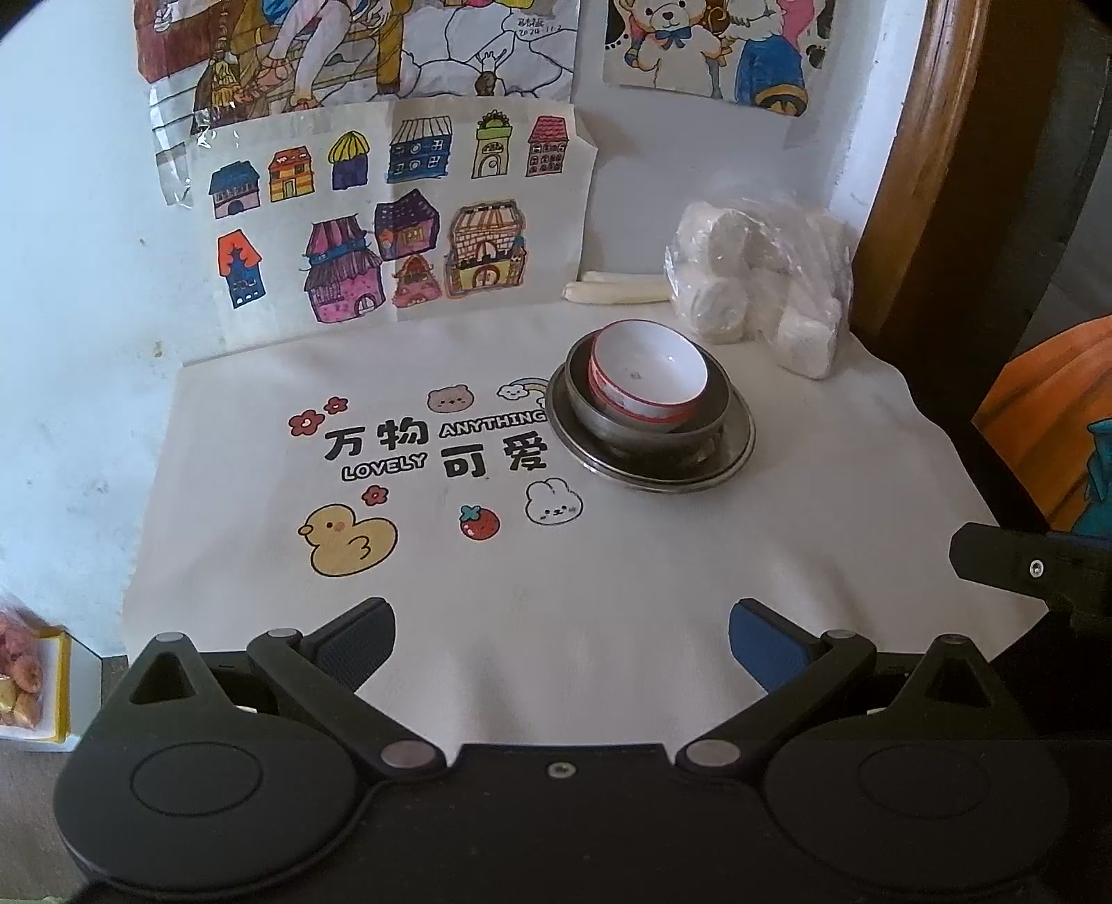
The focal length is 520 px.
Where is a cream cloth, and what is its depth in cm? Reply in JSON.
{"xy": [626, 557], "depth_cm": 35.9}
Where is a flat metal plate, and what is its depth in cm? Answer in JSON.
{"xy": [737, 453], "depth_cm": 38.9}
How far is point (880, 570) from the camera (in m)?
0.36
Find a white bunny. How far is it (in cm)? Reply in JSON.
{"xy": [553, 503], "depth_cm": 38.5}
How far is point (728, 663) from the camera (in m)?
0.31
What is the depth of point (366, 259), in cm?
45.7
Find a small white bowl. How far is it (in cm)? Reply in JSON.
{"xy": [648, 380], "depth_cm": 41.0}
